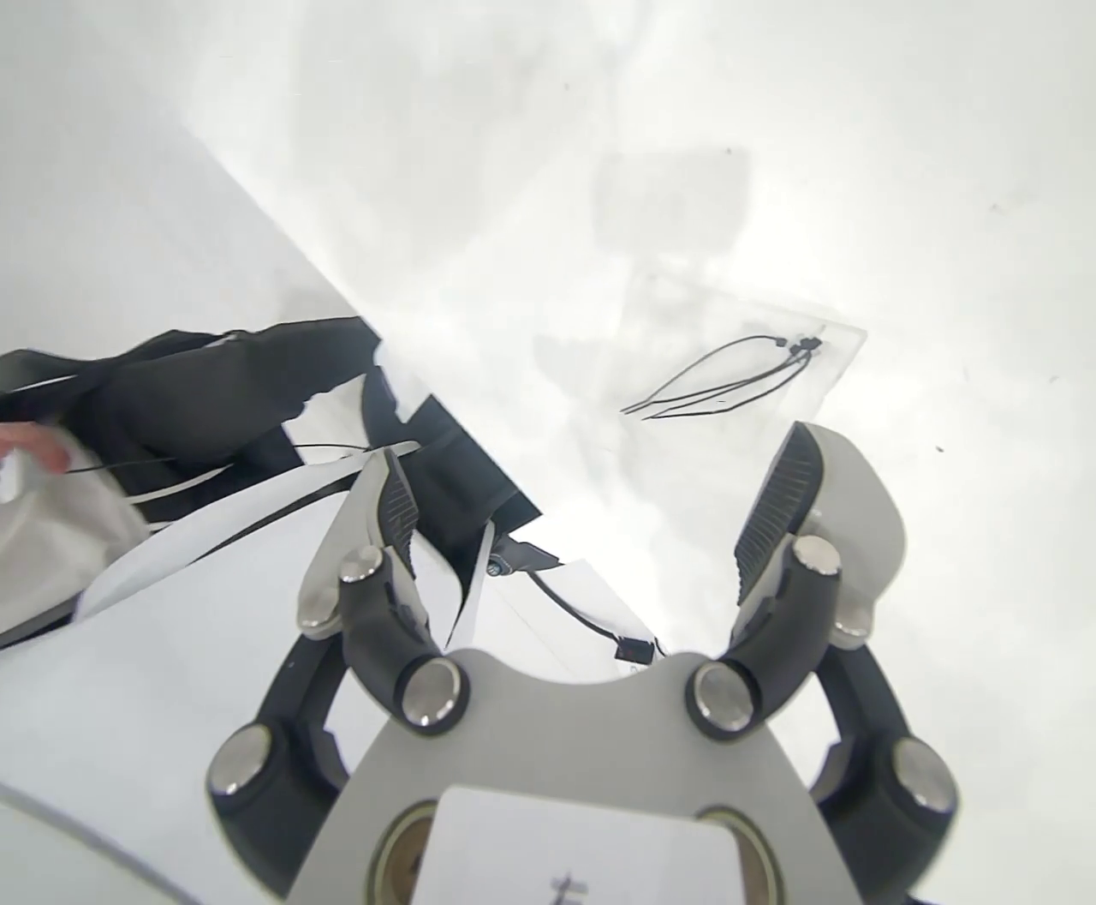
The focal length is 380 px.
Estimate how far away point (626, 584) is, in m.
0.287
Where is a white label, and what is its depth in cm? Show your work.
Position in the image: (497, 847)
Opposite edges: (427, 845), (735, 845)
Size in the image = 735 - 427 = 308 px
Physical size ≈ 3.5 cm
Distance from the camera = focal length * physical size / size in the image = 380 * 3.5 / 308 = 4.3 cm
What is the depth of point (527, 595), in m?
1.439
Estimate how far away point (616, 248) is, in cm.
18.8
